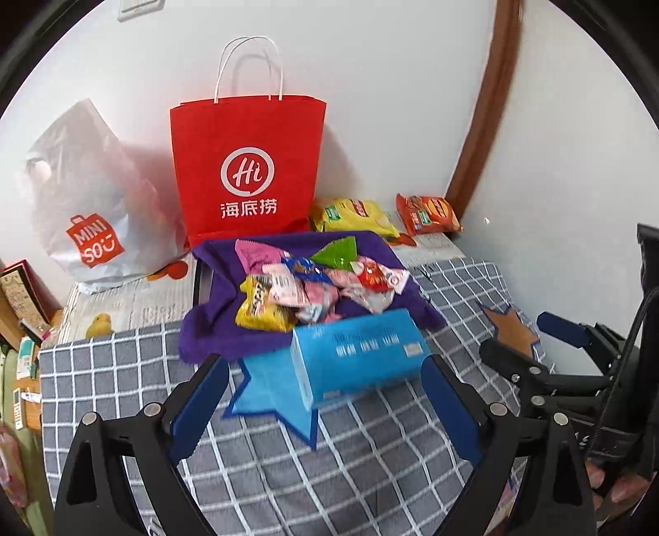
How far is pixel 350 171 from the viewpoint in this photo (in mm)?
534

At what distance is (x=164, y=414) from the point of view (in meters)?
0.065

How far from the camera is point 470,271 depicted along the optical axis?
1.675 ft

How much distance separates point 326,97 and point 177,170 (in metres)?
0.305

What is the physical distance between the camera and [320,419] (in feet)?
0.875

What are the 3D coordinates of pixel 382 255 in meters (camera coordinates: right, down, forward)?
(0.107, -0.059, 0.461)

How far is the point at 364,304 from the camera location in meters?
0.383

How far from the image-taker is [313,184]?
0.402 meters

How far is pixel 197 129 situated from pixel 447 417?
1.311ft

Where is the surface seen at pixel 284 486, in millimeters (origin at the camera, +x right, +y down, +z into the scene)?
(-41, 207, 202)

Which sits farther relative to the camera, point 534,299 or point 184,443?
point 534,299

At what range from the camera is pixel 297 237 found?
0.454 m

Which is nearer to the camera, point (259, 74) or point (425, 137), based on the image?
point (259, 74)

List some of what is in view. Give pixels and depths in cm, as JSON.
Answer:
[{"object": "blue box", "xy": [362, 354], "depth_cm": 27.0}]

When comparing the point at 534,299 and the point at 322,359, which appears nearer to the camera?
the point at 322,359

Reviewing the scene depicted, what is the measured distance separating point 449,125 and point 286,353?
650 millimetres

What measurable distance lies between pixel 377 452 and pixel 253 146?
437 millimetres

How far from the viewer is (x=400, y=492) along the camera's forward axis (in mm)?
203
